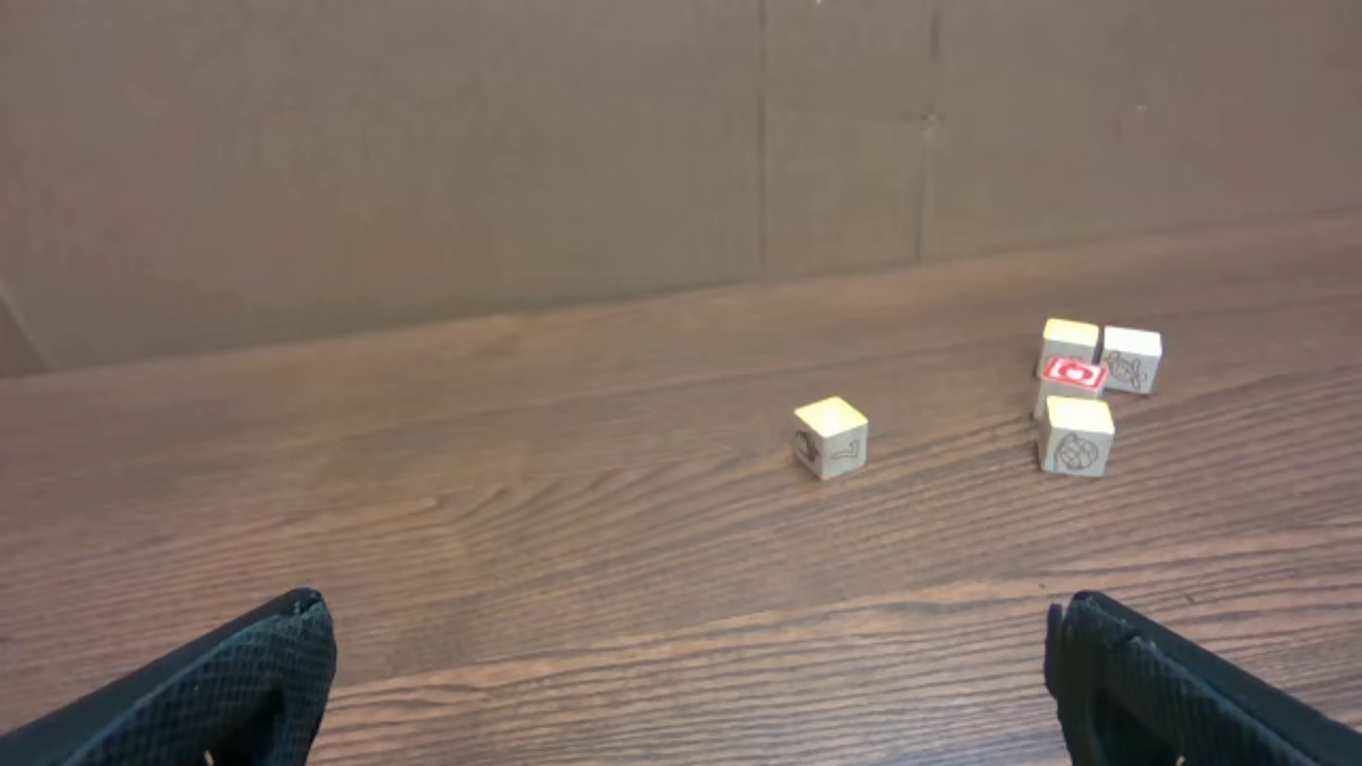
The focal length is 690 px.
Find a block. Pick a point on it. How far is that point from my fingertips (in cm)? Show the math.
Where the fingertips would meet: at (677, 629), depth ≈ 9.5 cm
Block: at (831, 424), depth ≈ 37.4 cm
Ahead = object depth - fingertip depth = 37.4 - 9.5 = 27.9 cm
Right of the fingertips ≈ 8.0 cm
Down from the fingertips ≈ -1.3 cm
Straight-line distance = √(ahead² + right² + down²) = √(27.9² + 8.0² + (-1.3)²) = 29.1 cm
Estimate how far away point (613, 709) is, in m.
0.271
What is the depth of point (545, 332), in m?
0.573
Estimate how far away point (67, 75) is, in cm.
50.5
